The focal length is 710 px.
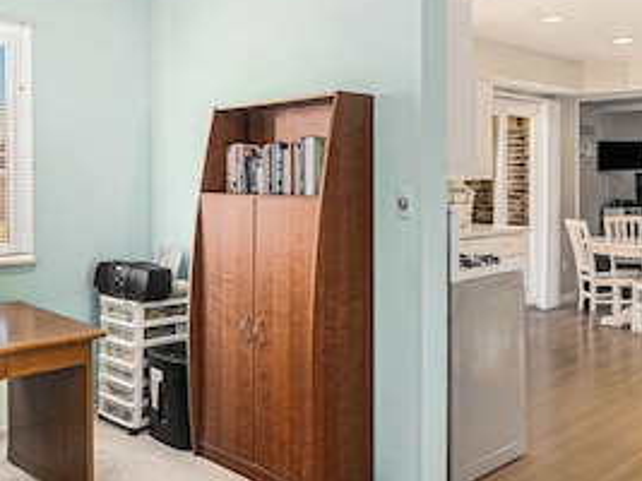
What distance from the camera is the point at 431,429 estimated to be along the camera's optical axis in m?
3.22

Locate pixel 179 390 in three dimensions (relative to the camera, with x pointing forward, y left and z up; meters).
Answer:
(3.62, 0.74, -0.76)

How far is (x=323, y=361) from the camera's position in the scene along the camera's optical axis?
3054 mm

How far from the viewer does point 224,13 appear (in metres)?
3.79

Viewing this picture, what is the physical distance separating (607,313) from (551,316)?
0.66m

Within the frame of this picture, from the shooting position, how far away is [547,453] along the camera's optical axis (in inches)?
156

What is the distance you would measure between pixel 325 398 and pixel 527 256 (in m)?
5.37

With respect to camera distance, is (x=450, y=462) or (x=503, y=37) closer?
(x=450, y=462)

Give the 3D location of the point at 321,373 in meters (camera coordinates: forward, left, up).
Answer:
(3.05, 0.02, -0.55)

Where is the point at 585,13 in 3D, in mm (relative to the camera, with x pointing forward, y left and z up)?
(5579, -1892, 1695)

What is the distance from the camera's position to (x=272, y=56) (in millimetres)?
3585

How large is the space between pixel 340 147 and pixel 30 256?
1.87m

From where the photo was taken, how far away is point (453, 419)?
336 cm

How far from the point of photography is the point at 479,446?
3.58m

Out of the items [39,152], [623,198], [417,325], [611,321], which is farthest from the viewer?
[623,198]

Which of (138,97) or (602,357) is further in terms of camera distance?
(602,357)

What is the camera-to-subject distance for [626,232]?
8.20 m

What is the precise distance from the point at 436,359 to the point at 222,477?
1.12 m

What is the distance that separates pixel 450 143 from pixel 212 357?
1509 millimetres

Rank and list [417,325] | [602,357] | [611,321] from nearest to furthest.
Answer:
[417,325] < [602,357] < [611,321]

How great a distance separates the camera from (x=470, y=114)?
347cm

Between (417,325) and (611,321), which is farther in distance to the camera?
(611,321)

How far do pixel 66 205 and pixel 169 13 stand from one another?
1318 mm
